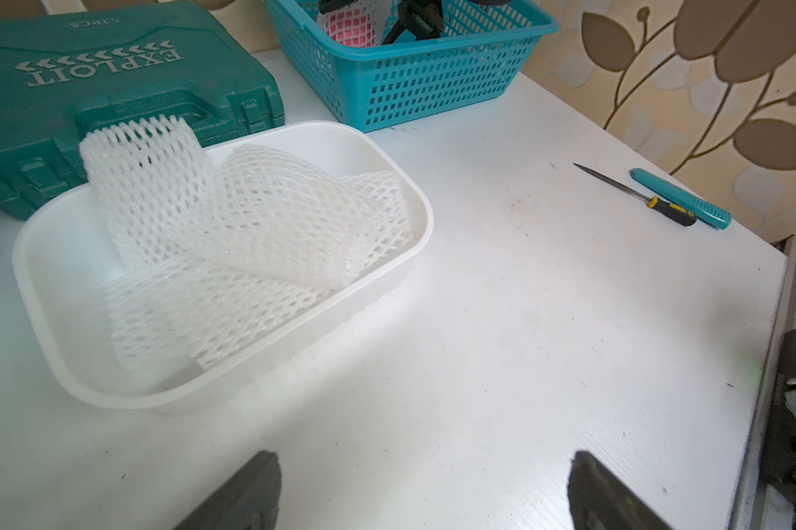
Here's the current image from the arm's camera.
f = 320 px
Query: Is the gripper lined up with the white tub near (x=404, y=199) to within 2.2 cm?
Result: No
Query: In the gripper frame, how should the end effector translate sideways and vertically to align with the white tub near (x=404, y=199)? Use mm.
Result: left 17, up 27
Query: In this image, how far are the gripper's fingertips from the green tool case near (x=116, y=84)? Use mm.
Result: 391
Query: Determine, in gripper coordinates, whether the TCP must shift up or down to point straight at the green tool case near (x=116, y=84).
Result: up
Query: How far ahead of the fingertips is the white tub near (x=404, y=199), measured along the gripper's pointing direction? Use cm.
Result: 20.6
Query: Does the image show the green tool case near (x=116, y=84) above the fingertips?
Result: Yes
